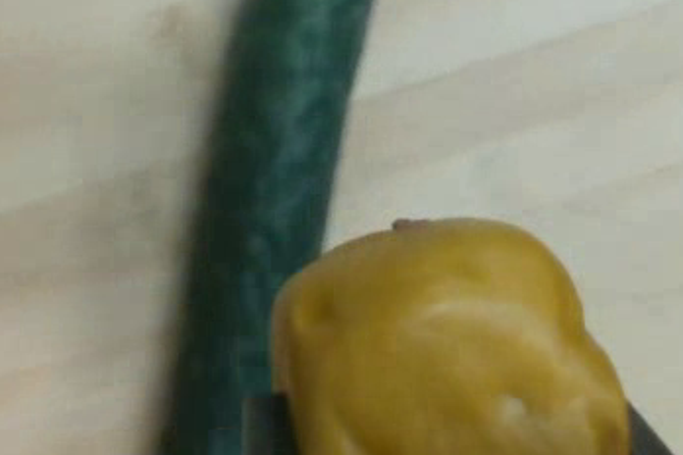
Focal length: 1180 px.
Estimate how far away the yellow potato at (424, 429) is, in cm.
14.8
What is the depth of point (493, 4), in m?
0.368
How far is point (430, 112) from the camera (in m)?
0.362
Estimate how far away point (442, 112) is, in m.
0.362
